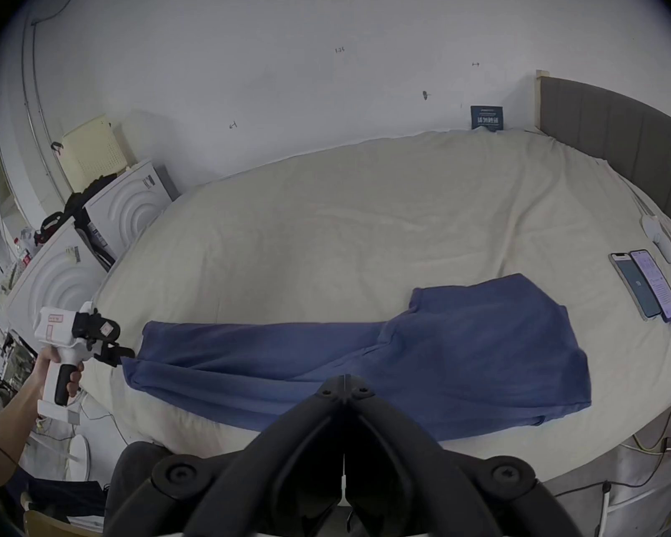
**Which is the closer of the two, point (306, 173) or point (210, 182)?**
point (306, 173)

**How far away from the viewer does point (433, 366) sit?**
roughly 22.0 cm

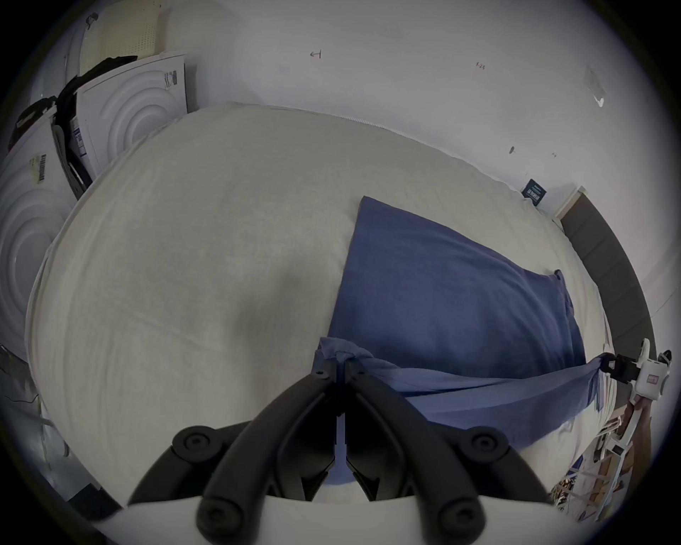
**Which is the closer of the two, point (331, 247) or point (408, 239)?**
point (331, 247)

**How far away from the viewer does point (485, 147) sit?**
roughly 66.4 cm

